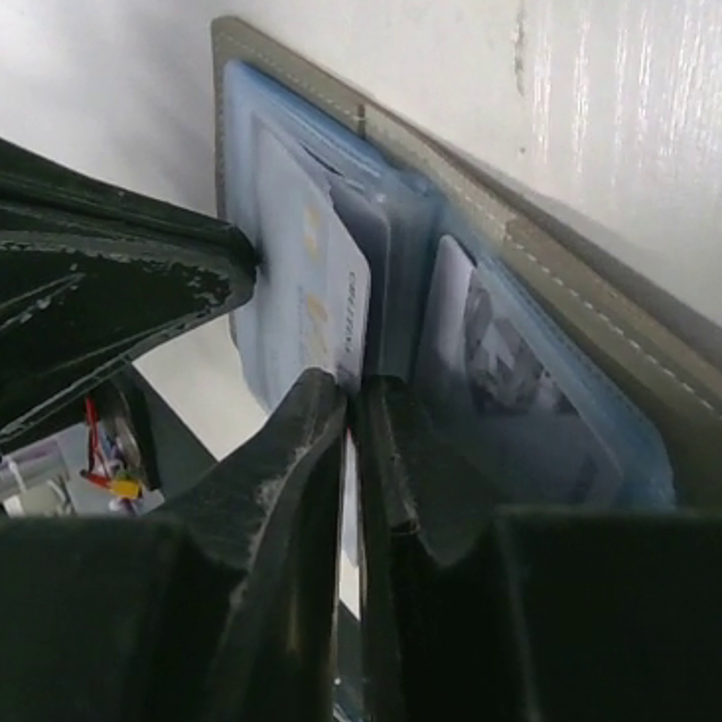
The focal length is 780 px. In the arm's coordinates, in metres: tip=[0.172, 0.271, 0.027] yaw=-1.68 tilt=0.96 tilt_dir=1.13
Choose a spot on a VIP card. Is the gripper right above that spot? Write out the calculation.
VIP card: at (312, 279)
Going straight down, the gripper lands at: (433, 349)
Error right in the picture ≈ -0.021 m
Error up in the picture ≈ 0.011 m
Picture right, in the arm's axes = (cos(yaw), sin(yaw)) = (cos(-1.68), sin(-1.68)) = (-0.109, -0.994)
Picture up, in the arm's axes = (-sin(yaw), cos(yaw)) = (0.994, -0.109)
Move = error right × picture right + error up × picture up = -0.021 × (-0.109, -0.994) + 0.011 × (0.994, -0.109) = (0.013, 0.020) m
New position = tip + move = (0.172, 0.271) + (0.013, 0.020) = (0.185, 0.291) m
Length of the move = √(0.013² + 0.020²) = 0.024 m
Lined up (within 0.02 m)? 0.024 ≥ 0.02, so no
